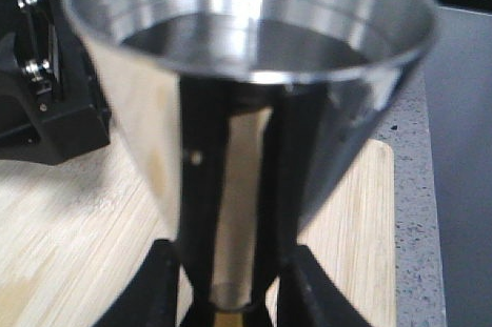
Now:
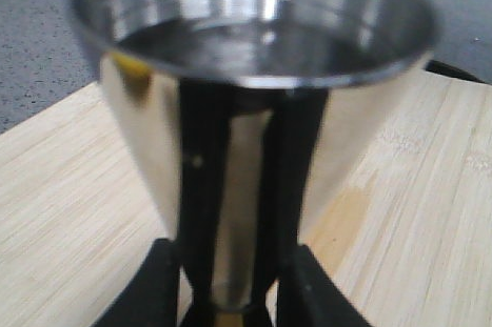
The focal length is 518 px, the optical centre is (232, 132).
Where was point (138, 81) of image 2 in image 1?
on the gripper
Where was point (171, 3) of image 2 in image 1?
moved
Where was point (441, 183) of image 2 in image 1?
[128, 247]
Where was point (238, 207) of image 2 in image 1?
moved
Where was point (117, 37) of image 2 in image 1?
moved
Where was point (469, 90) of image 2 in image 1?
hidden
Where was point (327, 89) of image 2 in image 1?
on the gripper
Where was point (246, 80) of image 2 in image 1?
moved
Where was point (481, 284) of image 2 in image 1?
out of view
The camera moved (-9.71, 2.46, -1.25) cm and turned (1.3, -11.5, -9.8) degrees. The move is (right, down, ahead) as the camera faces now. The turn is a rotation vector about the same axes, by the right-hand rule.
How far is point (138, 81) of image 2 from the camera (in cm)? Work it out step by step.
Same point in image 1: it moves with the camera, so can't triangulate
Depth by eye ≈ 7.0 cm
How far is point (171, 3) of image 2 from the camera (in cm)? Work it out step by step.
Same point in image 1: it moved, so can't triangulate
Depth by eye ≈ 11.2 cm
